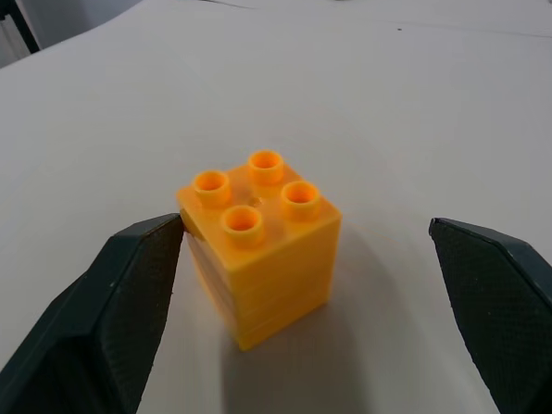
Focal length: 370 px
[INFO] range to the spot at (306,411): 10 centimeters
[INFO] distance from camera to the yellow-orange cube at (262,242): 9 centimeters
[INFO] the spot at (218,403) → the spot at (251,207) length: 6 centimeters
